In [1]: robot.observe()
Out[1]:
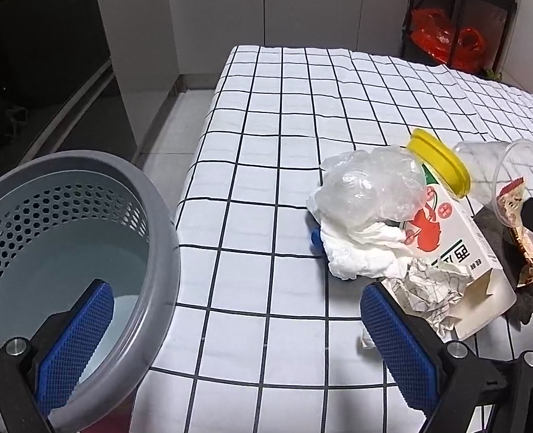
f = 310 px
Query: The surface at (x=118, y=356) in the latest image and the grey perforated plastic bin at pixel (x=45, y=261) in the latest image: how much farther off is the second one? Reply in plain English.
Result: It's 16.3 centimetres farther away.
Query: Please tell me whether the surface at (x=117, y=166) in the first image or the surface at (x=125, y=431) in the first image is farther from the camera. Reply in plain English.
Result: It's the surface at (x=117, y=166) in the first image.
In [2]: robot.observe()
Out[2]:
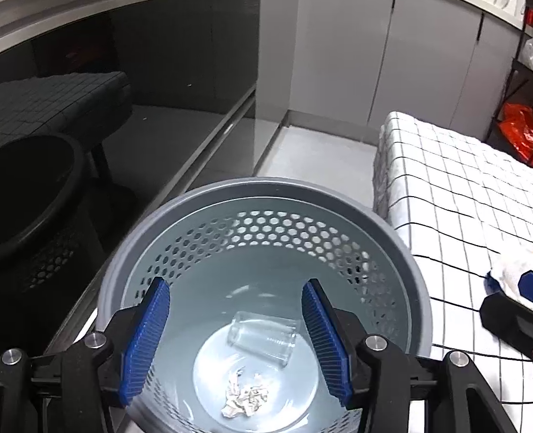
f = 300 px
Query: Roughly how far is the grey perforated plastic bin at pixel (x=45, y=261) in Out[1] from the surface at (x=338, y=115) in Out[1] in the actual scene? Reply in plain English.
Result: ~40.1 centimetres
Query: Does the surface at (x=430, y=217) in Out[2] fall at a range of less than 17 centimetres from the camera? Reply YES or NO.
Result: NO.
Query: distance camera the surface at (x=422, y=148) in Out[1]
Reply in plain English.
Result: Roughly 23.1 centimetres.
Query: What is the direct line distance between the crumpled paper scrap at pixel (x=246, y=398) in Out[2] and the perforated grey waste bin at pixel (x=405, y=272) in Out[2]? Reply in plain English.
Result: The distance is about 25.3 centimetres.
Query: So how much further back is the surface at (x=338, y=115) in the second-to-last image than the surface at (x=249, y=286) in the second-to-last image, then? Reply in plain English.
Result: Approximately 13.6 centimetres.
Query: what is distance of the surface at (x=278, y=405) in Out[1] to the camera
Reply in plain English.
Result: Around 15.8 centimetres.
